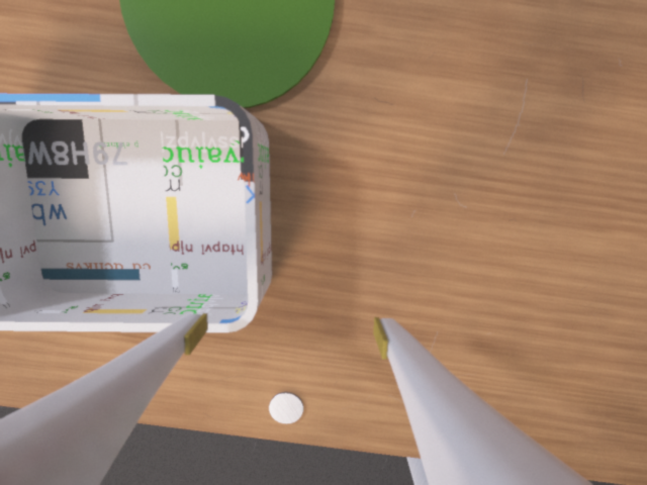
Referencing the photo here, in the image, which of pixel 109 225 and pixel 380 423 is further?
pixel 380 423

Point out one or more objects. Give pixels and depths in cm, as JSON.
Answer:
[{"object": "coin", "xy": [286, 407], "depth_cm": 21.5}, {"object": "tray", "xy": [131, 212], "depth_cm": 19.2}]

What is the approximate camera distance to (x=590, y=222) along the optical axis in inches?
7.67

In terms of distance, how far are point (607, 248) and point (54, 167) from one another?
0.301 meters

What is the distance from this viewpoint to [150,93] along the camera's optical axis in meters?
0.183

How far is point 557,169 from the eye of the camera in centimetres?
18.9

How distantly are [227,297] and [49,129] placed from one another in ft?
0.413

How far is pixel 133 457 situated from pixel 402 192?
3.624 feet

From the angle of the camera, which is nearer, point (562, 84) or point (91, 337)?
point (562, 84)

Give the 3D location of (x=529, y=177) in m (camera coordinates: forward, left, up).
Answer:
(0.190, -0.109, 0.035)

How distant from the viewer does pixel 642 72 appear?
180 millimetres

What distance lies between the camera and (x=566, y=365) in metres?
0.211

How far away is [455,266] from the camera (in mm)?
200

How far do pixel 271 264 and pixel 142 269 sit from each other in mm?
72

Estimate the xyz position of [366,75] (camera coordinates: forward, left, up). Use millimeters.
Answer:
(181, -22, 85)

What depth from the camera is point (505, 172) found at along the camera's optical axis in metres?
0.190

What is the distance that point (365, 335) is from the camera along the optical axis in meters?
0.208
